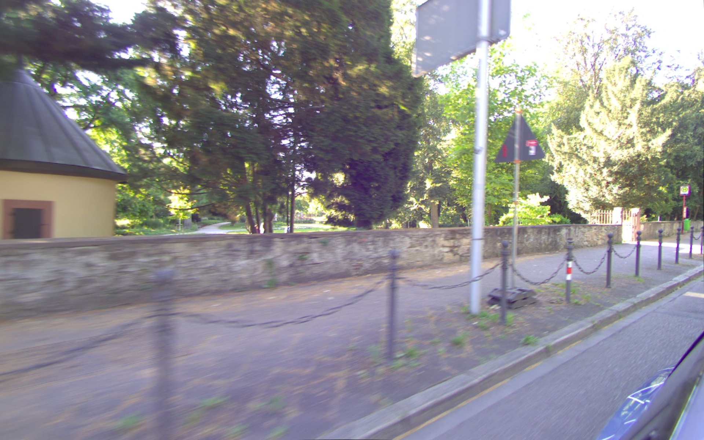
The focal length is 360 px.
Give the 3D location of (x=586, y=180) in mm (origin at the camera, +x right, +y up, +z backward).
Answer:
(16269, 2273, -24745)

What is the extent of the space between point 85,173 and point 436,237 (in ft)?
27.0

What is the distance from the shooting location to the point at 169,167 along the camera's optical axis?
52.1 ft

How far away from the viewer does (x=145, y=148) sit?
1580 centimetres

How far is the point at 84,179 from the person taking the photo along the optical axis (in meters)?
8.37

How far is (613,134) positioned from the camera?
20.9 meters

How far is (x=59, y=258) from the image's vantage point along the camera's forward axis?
449 cm

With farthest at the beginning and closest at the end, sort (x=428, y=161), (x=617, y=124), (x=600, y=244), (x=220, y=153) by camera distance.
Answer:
(x=428, y=161)
(x=617, y=124)
(x=600, y=244)
(x=220, y=153)

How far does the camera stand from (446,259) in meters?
9.07

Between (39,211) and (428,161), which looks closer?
(39,211)

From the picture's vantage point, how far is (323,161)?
27.4ft

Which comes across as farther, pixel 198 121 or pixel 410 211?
pixel 410 211

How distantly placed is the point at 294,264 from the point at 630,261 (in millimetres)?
9746

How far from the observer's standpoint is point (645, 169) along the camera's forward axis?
1936cm

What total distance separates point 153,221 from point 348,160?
44.4 m

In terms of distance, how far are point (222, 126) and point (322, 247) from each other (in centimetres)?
292

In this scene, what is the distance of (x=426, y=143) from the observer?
32282mm

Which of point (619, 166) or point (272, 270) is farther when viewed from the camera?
point (619, 166)

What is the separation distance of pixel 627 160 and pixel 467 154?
33.3ft

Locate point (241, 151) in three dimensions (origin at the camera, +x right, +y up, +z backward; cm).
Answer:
(-209, 122, -719)

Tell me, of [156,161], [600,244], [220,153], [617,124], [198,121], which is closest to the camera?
[198,121]

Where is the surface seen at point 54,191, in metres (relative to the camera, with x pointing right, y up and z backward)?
(-6.29, 0.49, -7.81)

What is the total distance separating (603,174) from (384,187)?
16.5 metres
